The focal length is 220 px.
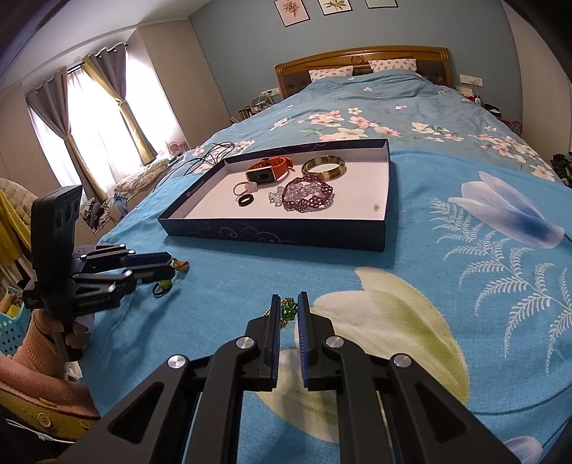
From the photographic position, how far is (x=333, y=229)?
0.553 feet

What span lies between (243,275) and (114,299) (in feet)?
0.394

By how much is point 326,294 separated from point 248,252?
0.094m

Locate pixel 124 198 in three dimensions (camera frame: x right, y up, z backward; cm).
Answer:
(-160.4, 47.5, -168.9)

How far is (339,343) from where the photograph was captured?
7.8 centimetres

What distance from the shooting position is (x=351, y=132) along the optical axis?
1.733 ft

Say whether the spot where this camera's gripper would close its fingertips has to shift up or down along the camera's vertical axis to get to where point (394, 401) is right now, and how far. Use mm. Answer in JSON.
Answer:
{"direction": "down", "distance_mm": 16}

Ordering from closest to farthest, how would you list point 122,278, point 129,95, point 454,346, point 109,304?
point 454,346, point 109,304, point 122,278, point 129,95

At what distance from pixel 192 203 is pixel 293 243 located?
0.221m

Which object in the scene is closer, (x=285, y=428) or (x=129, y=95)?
(x=285, y=428)

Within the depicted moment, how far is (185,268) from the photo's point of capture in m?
0.223

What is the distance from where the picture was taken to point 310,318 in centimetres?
9.5

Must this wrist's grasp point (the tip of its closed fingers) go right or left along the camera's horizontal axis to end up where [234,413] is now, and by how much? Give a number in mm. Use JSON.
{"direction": "left", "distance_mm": 16}

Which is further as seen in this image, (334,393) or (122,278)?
(122,278)

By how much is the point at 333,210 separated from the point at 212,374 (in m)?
0.195

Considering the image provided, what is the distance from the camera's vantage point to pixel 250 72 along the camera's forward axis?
1.980 m

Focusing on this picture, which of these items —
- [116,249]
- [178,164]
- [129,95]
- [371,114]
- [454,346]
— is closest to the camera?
[454,346]

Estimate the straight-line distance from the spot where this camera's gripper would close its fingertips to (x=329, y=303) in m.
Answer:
0.035

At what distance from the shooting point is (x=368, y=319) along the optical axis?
0.427 feet

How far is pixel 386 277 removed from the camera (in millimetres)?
149

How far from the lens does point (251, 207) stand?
0.902 feet

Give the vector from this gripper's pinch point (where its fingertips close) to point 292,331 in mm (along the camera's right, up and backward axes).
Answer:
(3, -21, -13)

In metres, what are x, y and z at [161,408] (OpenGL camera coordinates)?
(-0.037, -0.047, -0.043)

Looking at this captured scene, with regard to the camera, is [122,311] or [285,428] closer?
[285,428]

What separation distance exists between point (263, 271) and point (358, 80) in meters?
1.924

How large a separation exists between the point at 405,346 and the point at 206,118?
9.688 ft

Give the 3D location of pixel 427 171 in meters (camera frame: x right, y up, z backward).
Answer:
(0.174, 0.095, -0.221)
